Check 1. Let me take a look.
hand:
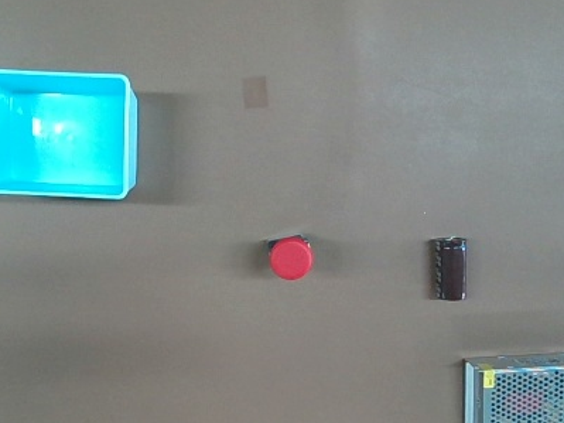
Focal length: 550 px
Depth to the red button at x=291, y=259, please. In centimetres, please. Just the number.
49.0
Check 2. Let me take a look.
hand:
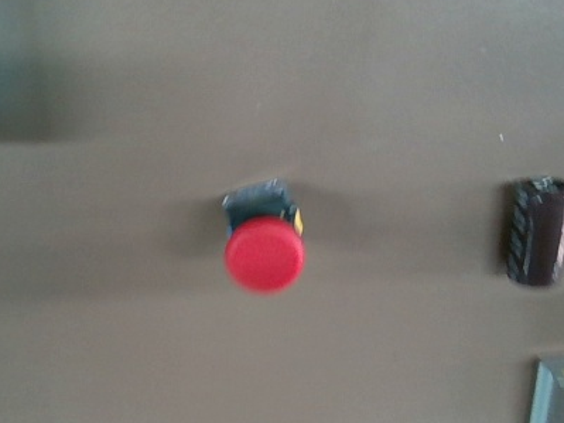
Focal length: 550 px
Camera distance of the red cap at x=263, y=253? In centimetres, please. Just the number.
25.6
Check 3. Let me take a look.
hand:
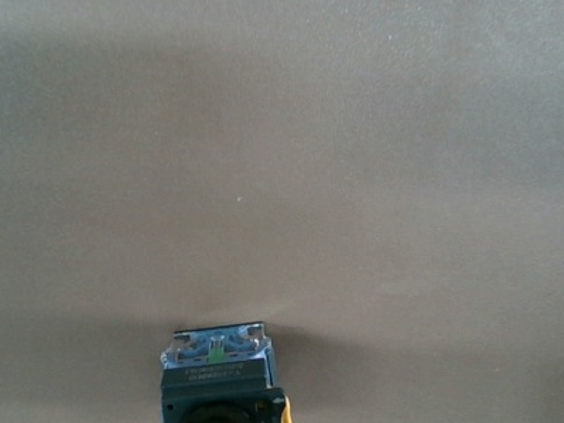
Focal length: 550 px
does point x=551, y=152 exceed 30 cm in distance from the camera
No
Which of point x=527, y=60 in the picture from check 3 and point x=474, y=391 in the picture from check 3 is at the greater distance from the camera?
point x=474, y=391 in the picture from check 3
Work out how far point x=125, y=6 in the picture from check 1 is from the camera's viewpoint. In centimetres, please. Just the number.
54.2
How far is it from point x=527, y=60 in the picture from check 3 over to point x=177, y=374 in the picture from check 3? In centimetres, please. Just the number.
14.0
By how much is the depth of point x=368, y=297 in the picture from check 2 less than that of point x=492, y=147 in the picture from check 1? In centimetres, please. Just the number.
21.7
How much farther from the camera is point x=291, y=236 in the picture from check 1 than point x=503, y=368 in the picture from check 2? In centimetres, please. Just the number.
16.4
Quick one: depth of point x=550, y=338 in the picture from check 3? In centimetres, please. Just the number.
19.9
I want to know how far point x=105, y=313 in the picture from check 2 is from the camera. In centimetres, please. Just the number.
34.4
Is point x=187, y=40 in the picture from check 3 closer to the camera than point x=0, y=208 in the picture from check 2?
Yes
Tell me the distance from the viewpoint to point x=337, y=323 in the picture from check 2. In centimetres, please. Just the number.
36.1
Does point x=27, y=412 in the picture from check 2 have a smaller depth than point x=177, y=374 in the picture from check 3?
No
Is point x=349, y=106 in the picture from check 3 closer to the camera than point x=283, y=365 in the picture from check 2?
Yes
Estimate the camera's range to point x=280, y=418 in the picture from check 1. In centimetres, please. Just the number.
57.7
